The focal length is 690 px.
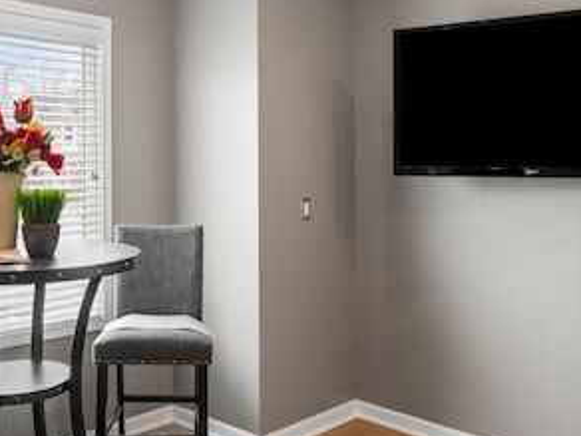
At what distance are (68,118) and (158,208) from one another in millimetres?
700

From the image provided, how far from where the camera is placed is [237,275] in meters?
3.43

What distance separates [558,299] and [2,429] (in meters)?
2.51

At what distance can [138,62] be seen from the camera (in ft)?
11.4

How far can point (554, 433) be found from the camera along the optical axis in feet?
11.0

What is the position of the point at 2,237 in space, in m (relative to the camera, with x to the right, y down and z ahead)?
(-0.97, 0.07, 2.22)

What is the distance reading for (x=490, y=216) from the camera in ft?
11.4

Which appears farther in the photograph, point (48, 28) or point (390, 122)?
point (390, 122)

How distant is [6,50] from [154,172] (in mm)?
1010

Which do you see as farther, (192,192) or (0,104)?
(192,192)

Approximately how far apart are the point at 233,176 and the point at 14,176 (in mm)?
1356

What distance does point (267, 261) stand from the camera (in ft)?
11.1

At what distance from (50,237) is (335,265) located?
6.06 feet

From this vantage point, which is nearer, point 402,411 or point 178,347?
point 178,347

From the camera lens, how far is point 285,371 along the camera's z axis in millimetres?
3524

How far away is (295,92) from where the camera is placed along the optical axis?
11.4 feet

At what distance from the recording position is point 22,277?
1.99 metres

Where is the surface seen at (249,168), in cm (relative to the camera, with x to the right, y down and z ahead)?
(-21, -24, 333)

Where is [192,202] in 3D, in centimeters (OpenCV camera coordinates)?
(-53, -9, 362)

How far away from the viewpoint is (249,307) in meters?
3.39

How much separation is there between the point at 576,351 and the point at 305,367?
47.9 inches
